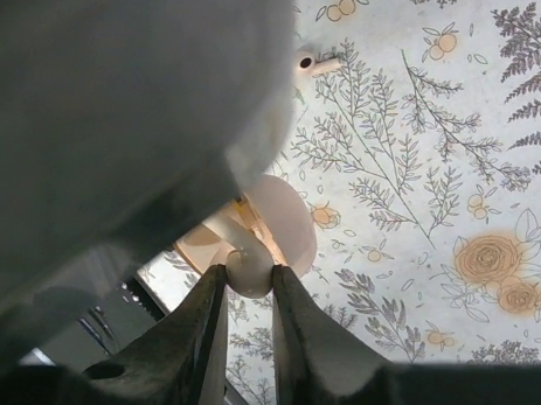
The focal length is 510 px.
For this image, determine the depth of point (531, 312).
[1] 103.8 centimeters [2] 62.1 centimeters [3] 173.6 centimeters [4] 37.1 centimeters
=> 4
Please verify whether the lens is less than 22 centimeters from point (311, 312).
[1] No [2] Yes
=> 2
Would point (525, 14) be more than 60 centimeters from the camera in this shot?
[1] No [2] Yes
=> 1
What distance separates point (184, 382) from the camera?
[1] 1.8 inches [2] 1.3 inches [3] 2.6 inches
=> 3
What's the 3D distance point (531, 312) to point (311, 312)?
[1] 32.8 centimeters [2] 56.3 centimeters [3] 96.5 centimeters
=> 1
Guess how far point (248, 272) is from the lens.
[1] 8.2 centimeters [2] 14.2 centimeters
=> 2
